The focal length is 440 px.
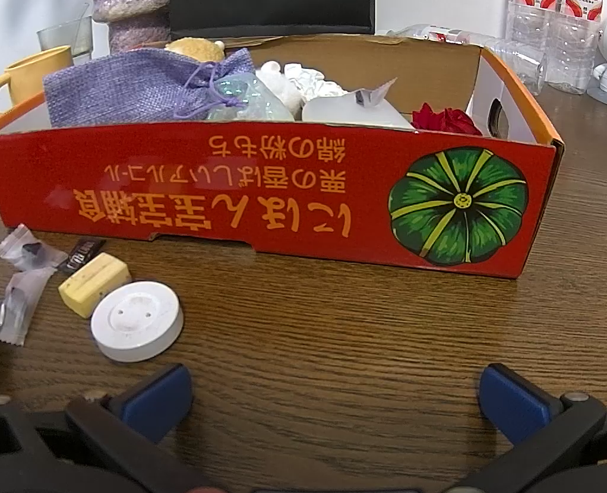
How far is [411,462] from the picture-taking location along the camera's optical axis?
0.418 ft

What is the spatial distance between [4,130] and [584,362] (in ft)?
1.167

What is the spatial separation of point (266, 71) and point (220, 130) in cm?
17.3

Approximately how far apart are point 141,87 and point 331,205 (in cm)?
13.4

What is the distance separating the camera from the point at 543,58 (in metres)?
0.436

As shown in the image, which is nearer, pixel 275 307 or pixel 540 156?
pixel 540 156

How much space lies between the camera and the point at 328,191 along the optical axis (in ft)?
0.612

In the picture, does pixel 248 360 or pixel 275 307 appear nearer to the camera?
pixel 248 360

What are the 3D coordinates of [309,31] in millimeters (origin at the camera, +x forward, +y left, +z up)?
(477, -4, 252)

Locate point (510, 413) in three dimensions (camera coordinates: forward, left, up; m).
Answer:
(0.108, -0.058, -0.047)

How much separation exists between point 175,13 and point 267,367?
0.495m

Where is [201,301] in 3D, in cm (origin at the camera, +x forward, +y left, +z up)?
(19.5, 4.6, -2.4)

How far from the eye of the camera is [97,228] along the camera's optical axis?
0.235m

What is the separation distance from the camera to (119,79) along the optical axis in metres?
0.217

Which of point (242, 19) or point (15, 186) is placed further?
point (242, 19)

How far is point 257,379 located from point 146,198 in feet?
0.359

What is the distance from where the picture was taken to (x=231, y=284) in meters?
0.202

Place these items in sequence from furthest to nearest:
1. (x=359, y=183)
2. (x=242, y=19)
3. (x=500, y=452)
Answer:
(x=242, y=19), (x=359, y=183), (x=500, y=452)

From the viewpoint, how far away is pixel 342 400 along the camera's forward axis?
0.491ft

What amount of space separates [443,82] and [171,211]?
26.2 centimetres

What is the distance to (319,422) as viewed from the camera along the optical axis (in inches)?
5.60

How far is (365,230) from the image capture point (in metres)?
0.195

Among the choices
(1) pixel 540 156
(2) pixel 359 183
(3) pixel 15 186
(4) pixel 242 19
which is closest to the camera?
(1) pixel 540 156
